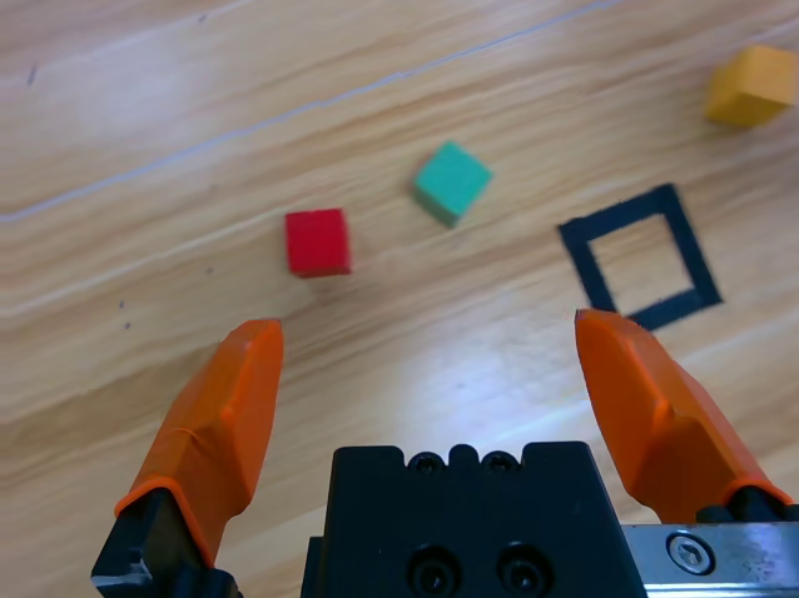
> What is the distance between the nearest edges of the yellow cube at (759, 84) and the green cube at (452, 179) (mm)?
190
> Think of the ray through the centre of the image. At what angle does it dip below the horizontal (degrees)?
85
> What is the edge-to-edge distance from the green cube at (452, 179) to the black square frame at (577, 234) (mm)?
72
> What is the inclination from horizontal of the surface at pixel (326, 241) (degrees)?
1
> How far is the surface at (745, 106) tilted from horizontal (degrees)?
89
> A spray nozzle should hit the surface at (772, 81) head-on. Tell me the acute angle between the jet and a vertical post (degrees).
1
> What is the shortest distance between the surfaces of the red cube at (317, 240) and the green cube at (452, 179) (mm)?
51
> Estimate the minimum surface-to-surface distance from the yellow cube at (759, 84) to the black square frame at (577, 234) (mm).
59
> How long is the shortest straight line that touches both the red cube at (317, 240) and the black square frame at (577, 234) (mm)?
162
